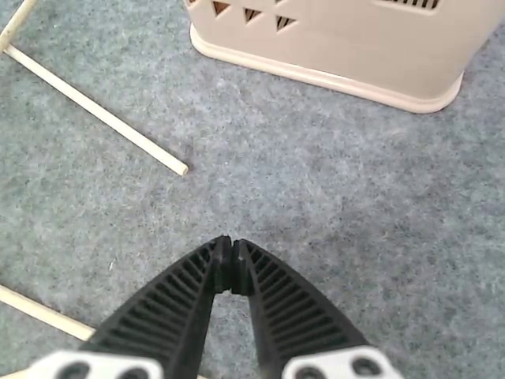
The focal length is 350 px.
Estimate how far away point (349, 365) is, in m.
0.069
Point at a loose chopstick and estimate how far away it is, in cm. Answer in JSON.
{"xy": [95, 110], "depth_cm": 19.2}
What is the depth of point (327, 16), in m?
0.147
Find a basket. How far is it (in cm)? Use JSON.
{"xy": [340, 46], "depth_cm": 16.0}
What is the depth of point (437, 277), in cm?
15.0
